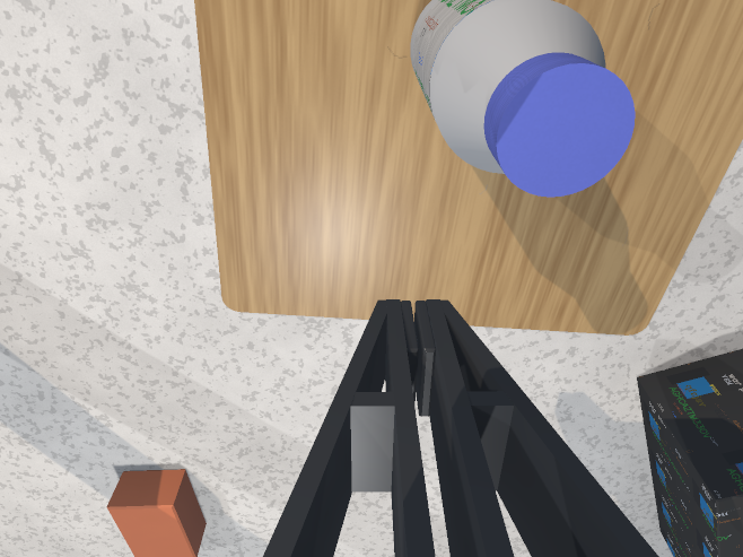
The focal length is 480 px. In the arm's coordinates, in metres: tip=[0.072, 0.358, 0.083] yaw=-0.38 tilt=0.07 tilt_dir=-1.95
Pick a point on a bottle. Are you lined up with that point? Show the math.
Bottle: at (521, 88)
Spot straight below the gripper: (384, 124)
Error right in the picture ≈ 0.023 m
Error up in the picture ≈ 0.044 m
Picture right, in the arm's axes = (cos(yaw), sin(yaw)) = (cos(-0.38), sin(-0.38)) = (0.929, -0.371)
Picture up, in the arm's axes = (-sin(yaw), cos(yaw)) = (0.371, 0.929)
Move = error right × picture right + error up × picture up = 0.023 × (0.929, -0.371) + 0.044 × (0.371, 0.929) = (0.038, 0.032) m
New position = tip + move = (0.072, 0.358) + (0.038, 0.032) = (0.110, 0.390) m
Length of the move = √(0.038² + 0.032²) = 0.050 m
Lined up (within 0.02 m)? 0.050 ≥ 0.02, so no
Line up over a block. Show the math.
Block: at (158, 513)
Spot straight below the gripper: (384, 124)
Error right in the picture ≈ -0.155 m
Error up in the picture ≈ -0.269 m
Picture right, in the arm's axes = (cos(yaw), sin(yaw)) = (cos(-0.38), sin(-0.38)) = (0.929, -0.371)
Picture up, in the arm's axes = (-sin(yaw), cos(yaw)) = (0.371, 0.929)
Move = error right × picture right + error up × picture up = -0.155 × (0.929, -0.371) + (-0.269) × (0.371, 0.929) = (-0.244, -0.192) m
New position = tip + move = (0.072, 0.358) + (-0.244, -0.192) = (-0.172, 0.166) m
Length of the move = √((-0.244)² + (-0.192)²) = 0.310 m
Lined up before the move (within 0.02 m)? 0.310 ≥ 0.02, so no
